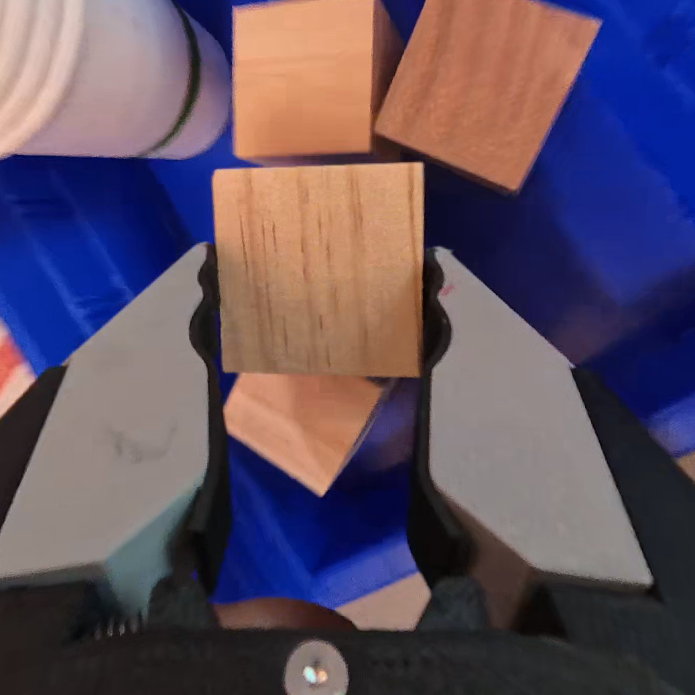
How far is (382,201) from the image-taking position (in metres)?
0.124

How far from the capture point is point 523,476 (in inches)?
3.02

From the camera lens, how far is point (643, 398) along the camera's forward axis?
0.604 ft

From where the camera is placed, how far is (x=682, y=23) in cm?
12.9

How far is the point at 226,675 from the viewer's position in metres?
0.052

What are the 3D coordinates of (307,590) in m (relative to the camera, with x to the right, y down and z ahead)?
(-0.017, 0.094, 0.222)

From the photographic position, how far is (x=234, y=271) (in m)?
0.131

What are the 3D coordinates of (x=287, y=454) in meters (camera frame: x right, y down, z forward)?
(-0.024, 0.039, 0.210)

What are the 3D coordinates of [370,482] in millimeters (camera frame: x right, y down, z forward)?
(10, 61, 259)

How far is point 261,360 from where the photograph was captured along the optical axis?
0.135 meters

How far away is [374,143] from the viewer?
17.5 centimetres

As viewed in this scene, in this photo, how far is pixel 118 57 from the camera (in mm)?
158
